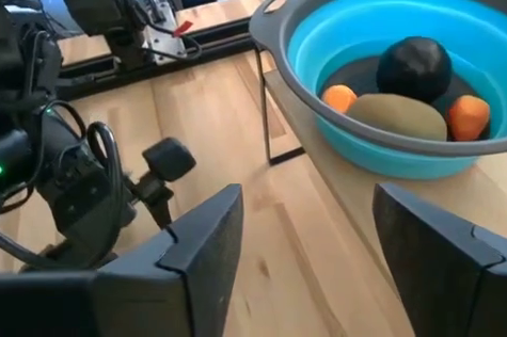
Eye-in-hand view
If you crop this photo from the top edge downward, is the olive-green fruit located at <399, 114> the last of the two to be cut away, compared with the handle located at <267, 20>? yes
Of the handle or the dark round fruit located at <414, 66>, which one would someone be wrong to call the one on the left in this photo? the dark round fruit
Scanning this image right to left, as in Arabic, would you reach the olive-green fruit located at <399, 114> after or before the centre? before
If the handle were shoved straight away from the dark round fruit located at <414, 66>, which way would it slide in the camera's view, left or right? left
